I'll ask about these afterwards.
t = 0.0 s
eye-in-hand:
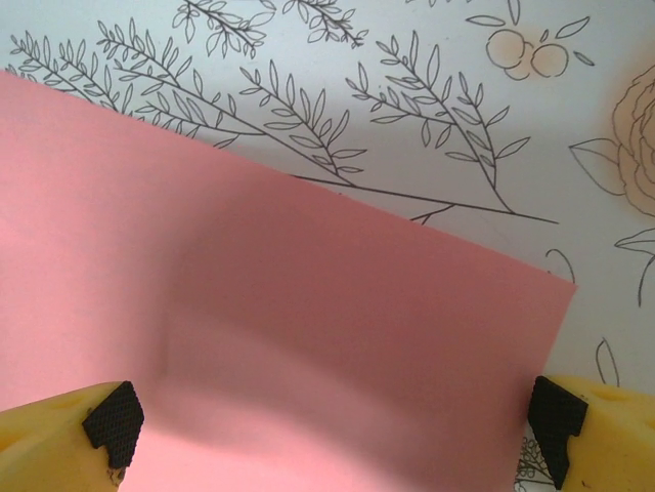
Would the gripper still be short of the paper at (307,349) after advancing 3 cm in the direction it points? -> No.
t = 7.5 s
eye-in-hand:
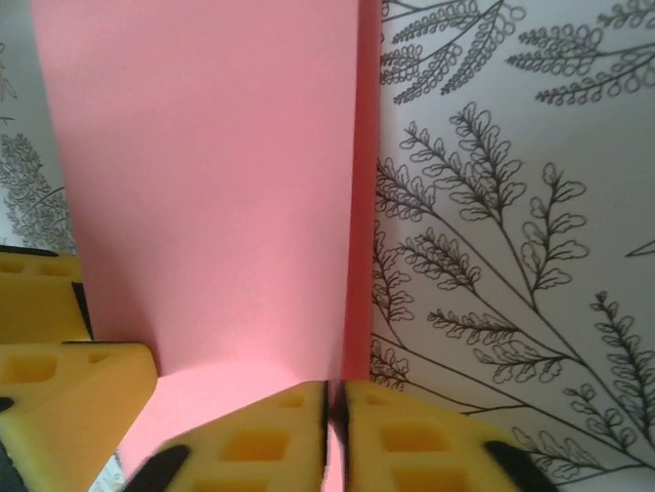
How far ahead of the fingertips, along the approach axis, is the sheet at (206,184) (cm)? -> 2.6 cm.
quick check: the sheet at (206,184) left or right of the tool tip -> Left.
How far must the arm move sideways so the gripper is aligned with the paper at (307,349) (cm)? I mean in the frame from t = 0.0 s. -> Left: 0.7 cm.
